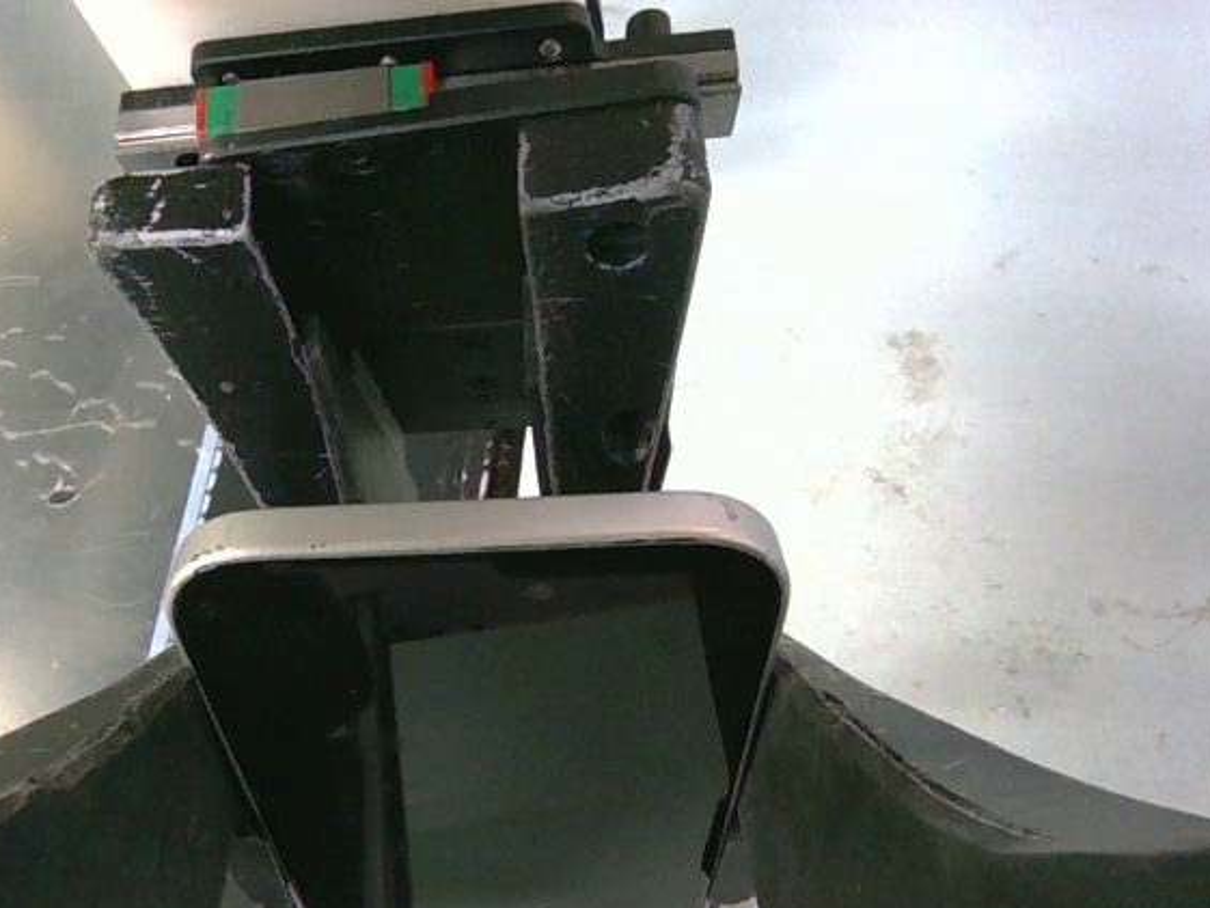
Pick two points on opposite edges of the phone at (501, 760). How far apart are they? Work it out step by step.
Actual size ≈ 6.6 cm
Endpoints: (237, 770), (746, 752)
Size in the image = √((746 - 237)² + (770 - 752)²) = 509 px
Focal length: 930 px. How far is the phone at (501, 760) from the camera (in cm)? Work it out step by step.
Distance = focal length × actual size / size in the image = 930 × 6.6 / 509 = 12.1 cm
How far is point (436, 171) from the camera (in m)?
0.115
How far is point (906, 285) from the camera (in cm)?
41.3
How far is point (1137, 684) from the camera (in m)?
0.340
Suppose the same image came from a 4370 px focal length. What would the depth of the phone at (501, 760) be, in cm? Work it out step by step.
Distance = focal length × actual size / size in the image = 4370 × 6.6 / 509 = 56.7 cm
